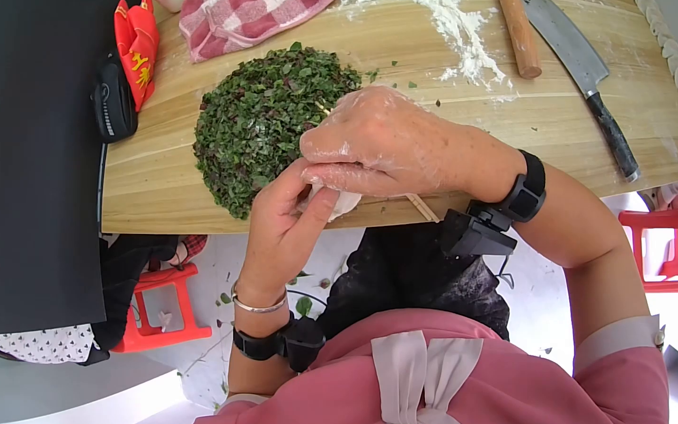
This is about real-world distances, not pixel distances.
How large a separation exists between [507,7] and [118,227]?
0.681 meters

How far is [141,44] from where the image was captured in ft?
0.999

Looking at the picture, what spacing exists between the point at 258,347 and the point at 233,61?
378mm

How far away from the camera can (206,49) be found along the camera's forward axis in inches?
14.28

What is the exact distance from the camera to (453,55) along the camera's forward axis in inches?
11.45

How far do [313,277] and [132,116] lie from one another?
2.720 ft

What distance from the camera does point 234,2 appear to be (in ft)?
1.128

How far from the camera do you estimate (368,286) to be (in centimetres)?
47.0

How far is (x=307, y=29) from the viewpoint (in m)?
0.338

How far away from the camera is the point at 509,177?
7.61 inches

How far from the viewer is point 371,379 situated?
0.237 m

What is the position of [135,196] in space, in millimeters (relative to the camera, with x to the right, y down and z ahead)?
(-330, -18, 391)

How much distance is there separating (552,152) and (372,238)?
334mm

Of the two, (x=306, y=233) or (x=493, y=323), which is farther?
(x=493, y=323)

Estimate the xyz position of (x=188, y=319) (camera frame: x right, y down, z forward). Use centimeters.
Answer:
(-62.9, 47.4, 106.4)

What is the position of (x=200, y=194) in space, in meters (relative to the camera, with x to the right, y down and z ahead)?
(-0.182, -0.021, 0.356)

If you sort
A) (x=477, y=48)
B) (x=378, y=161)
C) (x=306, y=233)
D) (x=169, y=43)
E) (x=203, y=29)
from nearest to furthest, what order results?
(x=378, y=161)
(x=306, y=233)
(x=477, y=48)
(x=203, y=29)
(x=169, y=43)

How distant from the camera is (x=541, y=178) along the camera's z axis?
0.636 feet

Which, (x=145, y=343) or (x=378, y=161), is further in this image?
(x=145, y=343)

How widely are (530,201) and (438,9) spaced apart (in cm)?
27.1

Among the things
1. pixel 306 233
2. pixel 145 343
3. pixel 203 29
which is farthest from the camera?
pixel 145 343

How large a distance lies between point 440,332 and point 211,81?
47.5 centimetres

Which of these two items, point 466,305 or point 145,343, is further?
point 145,343
